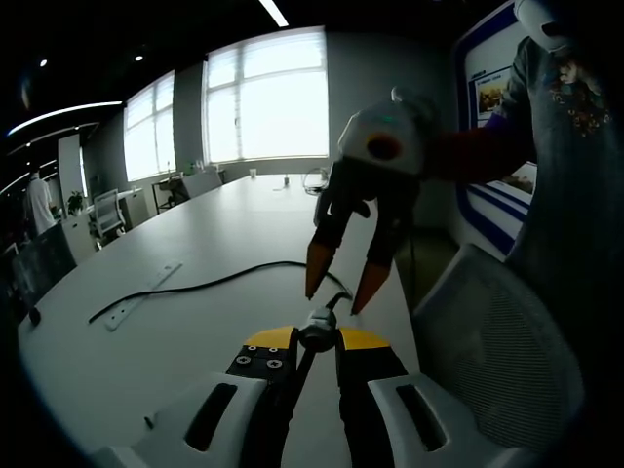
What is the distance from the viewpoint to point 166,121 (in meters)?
2.52

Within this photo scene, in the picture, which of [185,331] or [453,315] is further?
[185,331]

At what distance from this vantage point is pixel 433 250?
6.887 ft

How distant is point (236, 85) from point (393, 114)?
301.3 centimetres

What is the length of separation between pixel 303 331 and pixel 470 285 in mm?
262

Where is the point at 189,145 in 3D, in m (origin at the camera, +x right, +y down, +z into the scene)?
(-1.978, -1.416, 2.580)

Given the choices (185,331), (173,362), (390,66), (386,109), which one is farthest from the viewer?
(390,66)

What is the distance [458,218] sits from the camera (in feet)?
6.44

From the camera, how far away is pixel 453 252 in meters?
2.02

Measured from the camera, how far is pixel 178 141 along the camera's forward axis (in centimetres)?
258.5

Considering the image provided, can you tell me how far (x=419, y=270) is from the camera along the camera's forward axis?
178.1 centimetres

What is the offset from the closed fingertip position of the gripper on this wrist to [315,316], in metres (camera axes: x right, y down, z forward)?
(-0.004, -0.009, 0.005)

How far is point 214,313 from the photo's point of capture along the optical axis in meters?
0.34

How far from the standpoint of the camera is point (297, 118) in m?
2.19

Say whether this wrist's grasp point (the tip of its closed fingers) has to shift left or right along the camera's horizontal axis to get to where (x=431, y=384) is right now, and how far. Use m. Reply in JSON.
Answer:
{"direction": "right", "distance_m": 0.038}

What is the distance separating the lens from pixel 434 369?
8.87 inches

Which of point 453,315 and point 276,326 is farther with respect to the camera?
point 276,326

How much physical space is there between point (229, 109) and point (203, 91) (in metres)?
0.65

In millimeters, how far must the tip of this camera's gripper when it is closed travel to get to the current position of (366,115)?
156

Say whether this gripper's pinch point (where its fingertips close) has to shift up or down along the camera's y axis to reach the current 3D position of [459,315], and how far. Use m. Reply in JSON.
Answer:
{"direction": "down", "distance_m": 0.058}

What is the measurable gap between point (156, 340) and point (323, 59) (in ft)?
9.20

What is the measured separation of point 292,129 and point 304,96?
45.0cm

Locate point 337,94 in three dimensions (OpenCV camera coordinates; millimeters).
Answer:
(248, -1596, 1921)

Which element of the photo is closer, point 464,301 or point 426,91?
point 464,301

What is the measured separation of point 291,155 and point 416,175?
8.057ft

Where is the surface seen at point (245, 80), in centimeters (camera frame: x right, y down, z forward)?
(-94.3, -208.2, 206.9)

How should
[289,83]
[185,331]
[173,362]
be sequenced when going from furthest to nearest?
1. [289,83]
2. [185,331]
3. [173,362]
